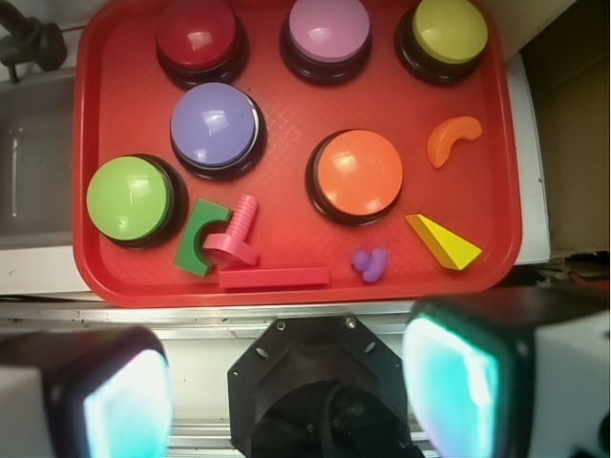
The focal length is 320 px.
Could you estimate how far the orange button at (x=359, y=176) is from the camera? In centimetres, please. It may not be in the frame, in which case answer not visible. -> Close to 27.1 cm.
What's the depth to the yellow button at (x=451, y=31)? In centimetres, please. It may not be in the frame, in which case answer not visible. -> About 27.2 cm.
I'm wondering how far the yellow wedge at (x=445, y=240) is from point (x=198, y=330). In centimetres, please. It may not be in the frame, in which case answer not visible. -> It comes to 24.8 cm.
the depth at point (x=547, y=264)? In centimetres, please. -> Around 31.1 cm.
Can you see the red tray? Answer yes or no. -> Yes
